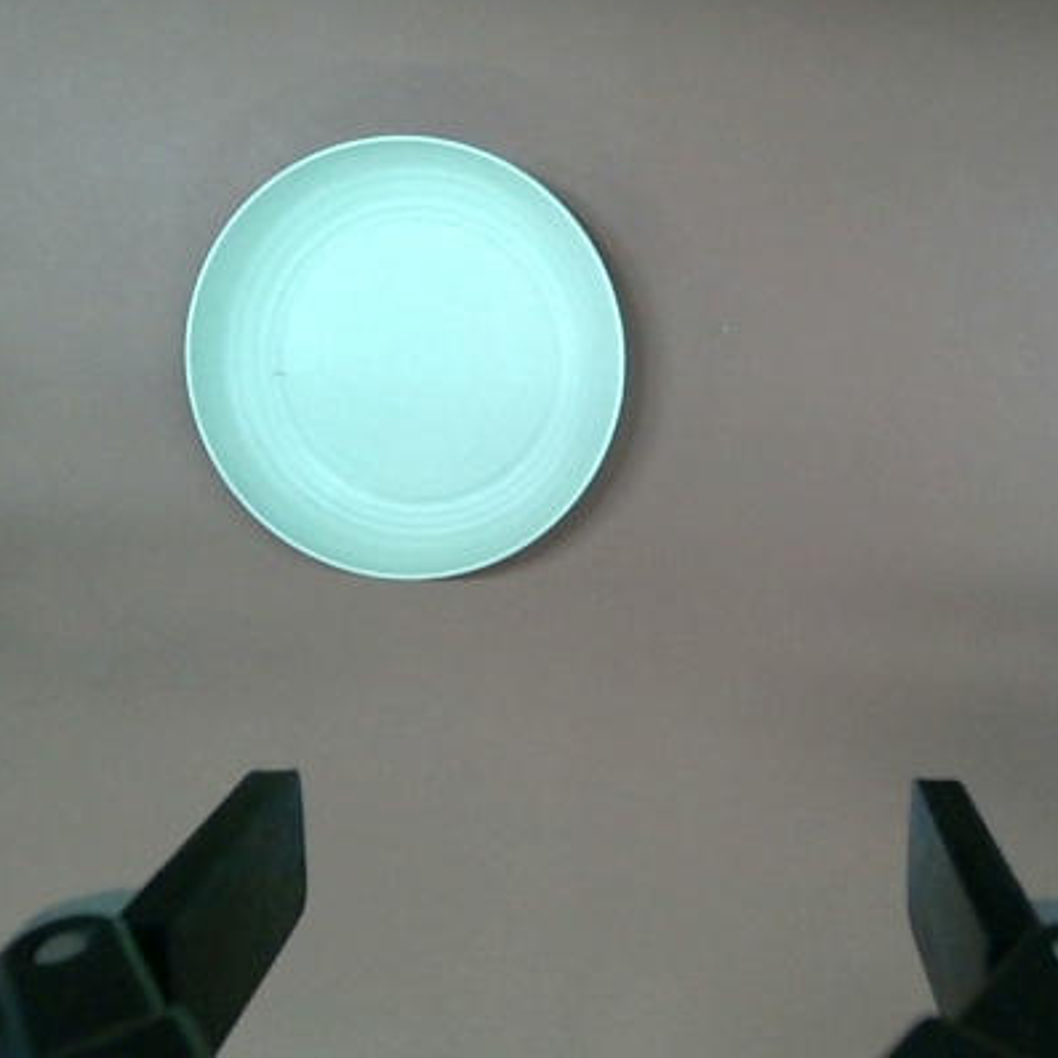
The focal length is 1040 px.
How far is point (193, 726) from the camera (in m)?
0.565
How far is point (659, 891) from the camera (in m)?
0.563
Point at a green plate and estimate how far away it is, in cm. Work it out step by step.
Pixel: (406, 326)
Edge pixels: (406, 137), (406, 576)
Size in pixels = 576 − 137 = 439 px
Real size ≈ 22.8 cm
Depth = focal length × real size ÷ size in pixels = 1040 × 22.8 ÷ 439 = 54.0 cm
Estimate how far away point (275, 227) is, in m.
0.535
